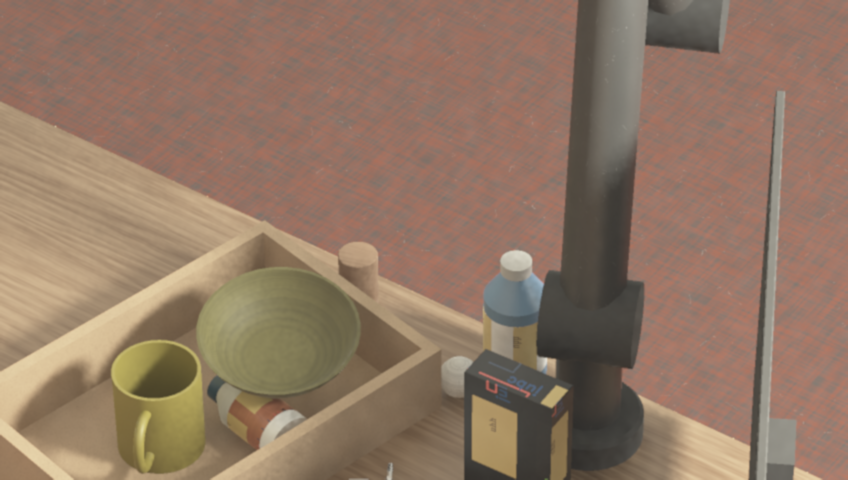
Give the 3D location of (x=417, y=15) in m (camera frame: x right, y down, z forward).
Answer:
(-0.010, -0.329, 5.119)

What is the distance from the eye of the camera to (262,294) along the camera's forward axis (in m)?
3.378

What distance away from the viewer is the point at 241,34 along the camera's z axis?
5086mm

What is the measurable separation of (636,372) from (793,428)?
157.8 cm

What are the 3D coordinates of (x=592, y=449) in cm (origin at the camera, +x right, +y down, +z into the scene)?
(15.9, 19.7, 329.2)

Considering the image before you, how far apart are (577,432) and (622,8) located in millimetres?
449

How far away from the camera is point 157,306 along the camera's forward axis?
11.187 feet

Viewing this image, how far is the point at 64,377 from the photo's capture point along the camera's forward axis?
11.038 ft

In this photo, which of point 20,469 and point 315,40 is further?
point 315,40

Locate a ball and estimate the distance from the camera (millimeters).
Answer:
[454, 376], 3367 millimeters

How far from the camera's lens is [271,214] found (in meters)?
4.776

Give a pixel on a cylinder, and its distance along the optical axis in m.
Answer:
(360, 267), 3.447 m

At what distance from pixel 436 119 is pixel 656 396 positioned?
0.639 metres

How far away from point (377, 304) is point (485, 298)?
0.109m

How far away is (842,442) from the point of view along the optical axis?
4428 millimetres

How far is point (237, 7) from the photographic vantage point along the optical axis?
513.6cm

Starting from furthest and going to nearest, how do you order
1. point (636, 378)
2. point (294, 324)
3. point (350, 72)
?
point (350, 72) > point (636, 378) > point (294, 324)

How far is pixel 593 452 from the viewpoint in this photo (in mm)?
3294

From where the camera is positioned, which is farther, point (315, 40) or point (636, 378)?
point (315, 40)
